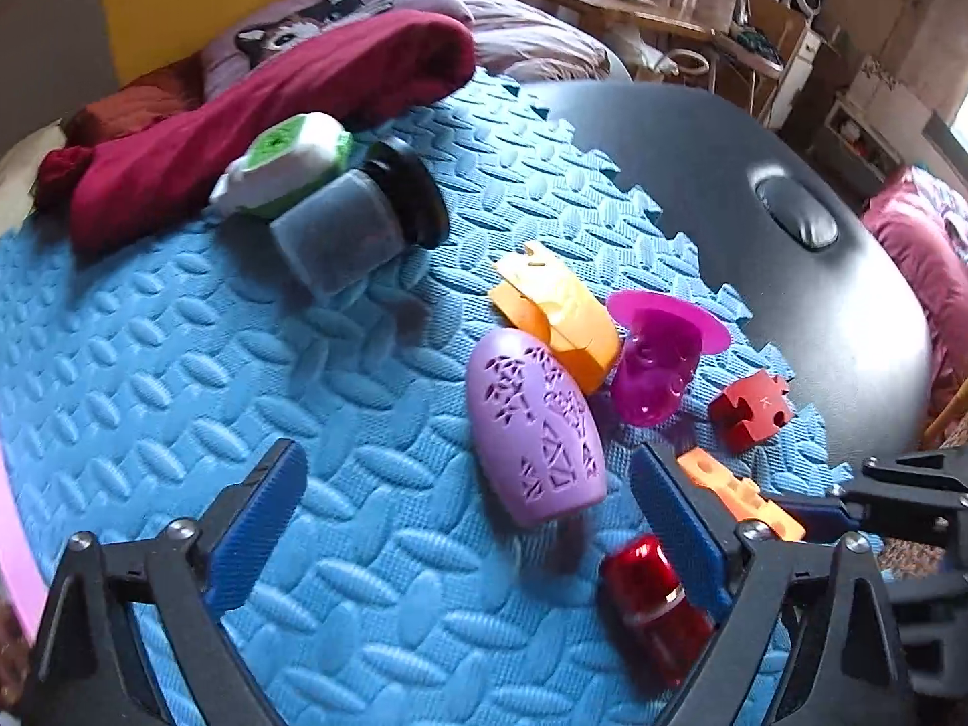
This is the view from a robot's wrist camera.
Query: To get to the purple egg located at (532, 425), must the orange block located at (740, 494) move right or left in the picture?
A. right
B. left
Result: B. left
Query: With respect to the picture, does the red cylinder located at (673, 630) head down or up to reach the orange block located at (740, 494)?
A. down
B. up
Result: B. up
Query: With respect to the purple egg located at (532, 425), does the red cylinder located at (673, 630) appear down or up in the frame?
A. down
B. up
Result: A. down
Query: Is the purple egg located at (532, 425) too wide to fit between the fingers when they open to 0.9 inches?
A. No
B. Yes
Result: B. Yes
